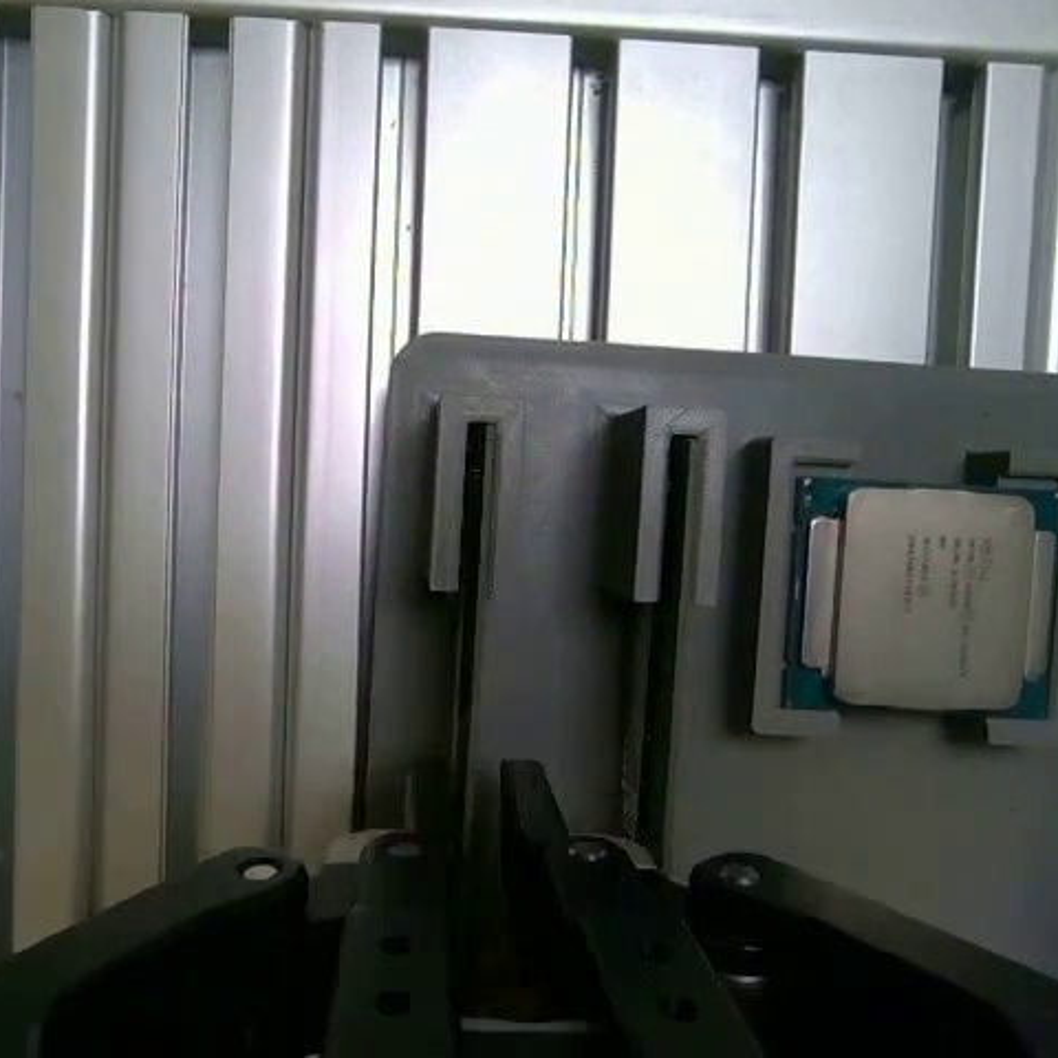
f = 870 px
If someone pokes the right side of the processor from the camera's perspective, does it slide closer or farther with respect to the ram?
closer
If you nudge a selection box from the processor to the ram on this image using arrow keys, do you press left or right?
left
